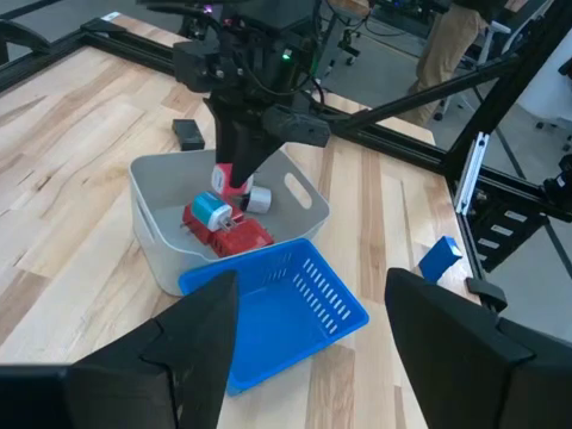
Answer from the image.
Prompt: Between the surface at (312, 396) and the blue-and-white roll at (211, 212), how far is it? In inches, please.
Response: roughly 8.2 in

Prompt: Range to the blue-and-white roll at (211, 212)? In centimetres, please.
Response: roughly 41.3 cm

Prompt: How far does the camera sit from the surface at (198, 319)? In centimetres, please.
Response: roughly 7.2 cm

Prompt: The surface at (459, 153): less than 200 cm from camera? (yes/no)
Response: yes

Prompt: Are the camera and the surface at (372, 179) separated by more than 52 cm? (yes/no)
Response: yes

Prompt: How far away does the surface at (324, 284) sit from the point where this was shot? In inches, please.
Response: roughly 16.2 in

